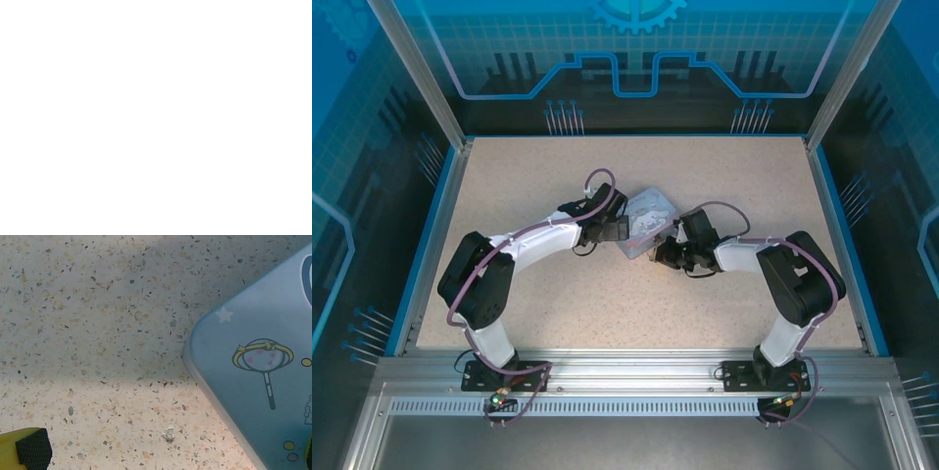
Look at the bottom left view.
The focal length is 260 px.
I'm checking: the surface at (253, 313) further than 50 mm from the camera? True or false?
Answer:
true
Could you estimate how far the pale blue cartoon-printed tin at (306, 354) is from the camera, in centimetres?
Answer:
9.8 cm
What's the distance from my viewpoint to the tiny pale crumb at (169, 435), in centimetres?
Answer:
16.5 cm
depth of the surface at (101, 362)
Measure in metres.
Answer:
0.170 m
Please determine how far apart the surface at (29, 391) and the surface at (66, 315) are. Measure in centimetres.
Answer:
5.4 cm
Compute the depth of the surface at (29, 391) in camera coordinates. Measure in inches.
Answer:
6.7 in
